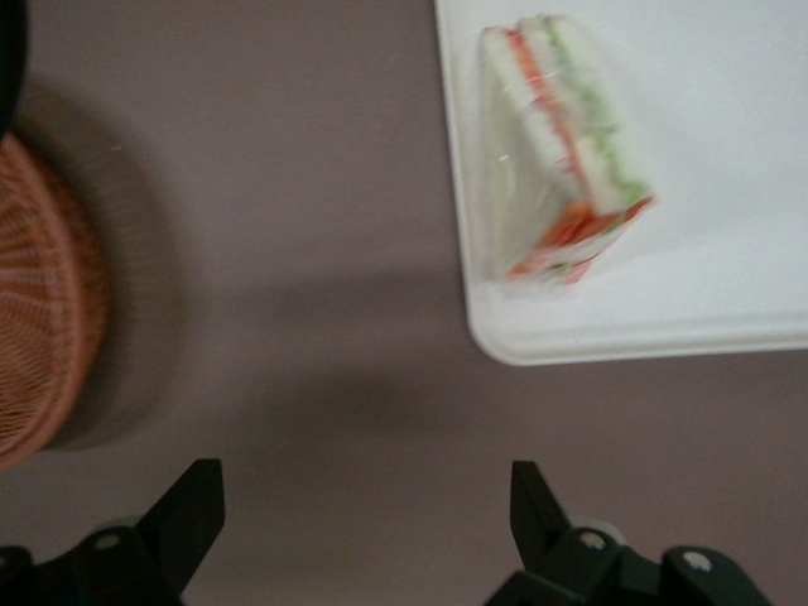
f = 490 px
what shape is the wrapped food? a triangular wedge
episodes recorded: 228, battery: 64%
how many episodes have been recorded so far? 228 episodes have been recorded so far.
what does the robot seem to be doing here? probably moving food between containers
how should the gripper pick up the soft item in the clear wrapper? gently, without squashing it
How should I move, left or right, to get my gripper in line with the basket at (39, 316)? left
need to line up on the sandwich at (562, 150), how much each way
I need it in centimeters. 8.3 cm to the right / 11.3 cm up
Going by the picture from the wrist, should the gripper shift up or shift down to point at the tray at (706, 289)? up
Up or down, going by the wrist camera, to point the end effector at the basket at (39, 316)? up
